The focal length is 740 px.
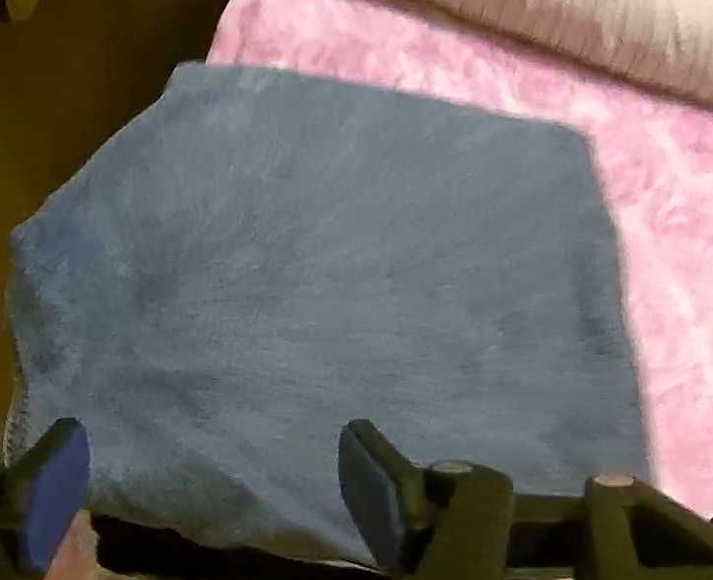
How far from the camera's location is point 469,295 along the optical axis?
308 mm

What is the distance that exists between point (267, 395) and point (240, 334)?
0.089ft

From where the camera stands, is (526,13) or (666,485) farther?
(526,13)

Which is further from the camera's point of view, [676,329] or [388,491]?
[676,329]

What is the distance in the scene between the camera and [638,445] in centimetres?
28.0

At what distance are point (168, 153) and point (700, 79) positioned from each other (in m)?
0.67

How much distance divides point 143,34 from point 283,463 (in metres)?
1.52

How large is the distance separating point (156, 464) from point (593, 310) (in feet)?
0.64

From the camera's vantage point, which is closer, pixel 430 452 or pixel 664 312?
pixel 430 452

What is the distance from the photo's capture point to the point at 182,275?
282 mm

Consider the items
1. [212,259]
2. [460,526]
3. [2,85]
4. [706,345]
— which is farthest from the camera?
[2,85]

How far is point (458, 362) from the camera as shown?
287 millimetres

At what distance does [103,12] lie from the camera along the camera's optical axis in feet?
5.23

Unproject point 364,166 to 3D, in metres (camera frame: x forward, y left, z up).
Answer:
(0.339, -0.004, 0.056)

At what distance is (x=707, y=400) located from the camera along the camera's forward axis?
0.56 m

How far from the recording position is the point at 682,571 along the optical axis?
73 millimetres

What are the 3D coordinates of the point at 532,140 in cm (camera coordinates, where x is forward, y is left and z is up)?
(37.9, -9.5, 7.7)

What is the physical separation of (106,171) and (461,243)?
15.7 centimetres

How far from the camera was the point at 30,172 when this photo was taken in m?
1.28

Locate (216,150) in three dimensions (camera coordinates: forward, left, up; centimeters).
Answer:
(32.3, 6.2, 6.2)

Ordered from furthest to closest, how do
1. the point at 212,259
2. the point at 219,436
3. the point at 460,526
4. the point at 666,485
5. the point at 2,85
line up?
the point at 2,85
the point at 666,485
the point at 212,259
the point at 219,436
the point at 460,526

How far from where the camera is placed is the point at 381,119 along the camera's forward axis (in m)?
0.36

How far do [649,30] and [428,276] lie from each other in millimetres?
578
